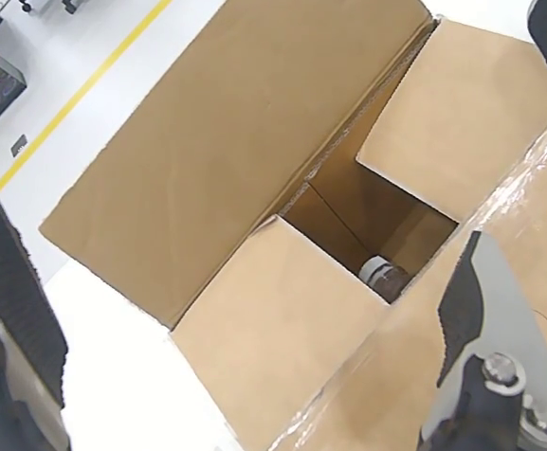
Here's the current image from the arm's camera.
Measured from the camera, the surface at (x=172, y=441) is 47.0 cm away.
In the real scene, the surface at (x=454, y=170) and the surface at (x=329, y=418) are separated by 17.5 cm, point to point.
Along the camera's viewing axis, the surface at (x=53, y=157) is 210.9 cm out.
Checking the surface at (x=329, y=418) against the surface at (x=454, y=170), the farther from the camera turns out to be the surface at (x=454, y=170).
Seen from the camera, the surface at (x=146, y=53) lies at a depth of 209.1 cm.
